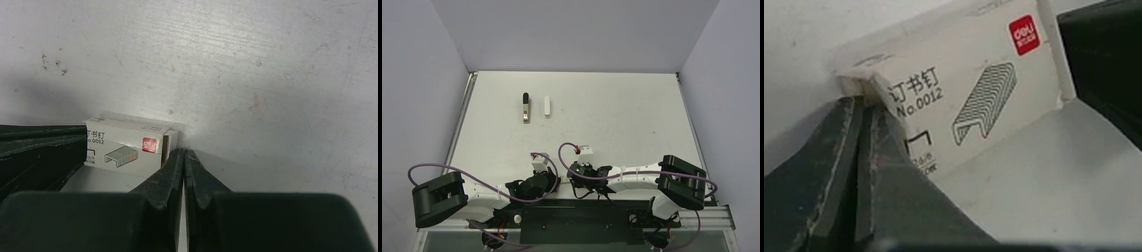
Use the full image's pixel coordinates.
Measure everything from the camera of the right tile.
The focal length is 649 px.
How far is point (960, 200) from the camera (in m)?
0.169
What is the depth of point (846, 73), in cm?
14.8
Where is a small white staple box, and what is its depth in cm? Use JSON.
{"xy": [968, 86], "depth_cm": 14.9}
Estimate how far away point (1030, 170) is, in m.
0.182
